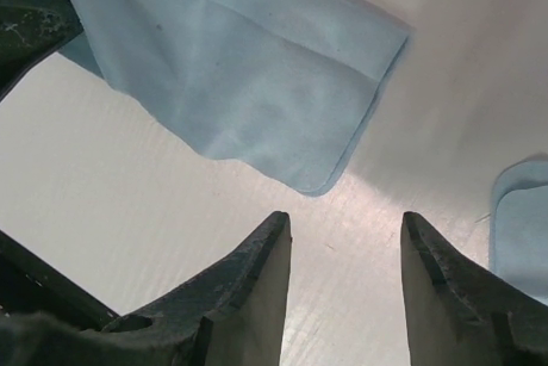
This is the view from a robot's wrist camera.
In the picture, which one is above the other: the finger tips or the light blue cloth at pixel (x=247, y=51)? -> the light blue cloth at pixel (x=247, y=51)
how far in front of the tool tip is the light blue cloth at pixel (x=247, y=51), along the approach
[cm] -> 5.8 centimeters
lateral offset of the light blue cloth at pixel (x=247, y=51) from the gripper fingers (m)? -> 0.033 meters left
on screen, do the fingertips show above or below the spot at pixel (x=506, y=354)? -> above
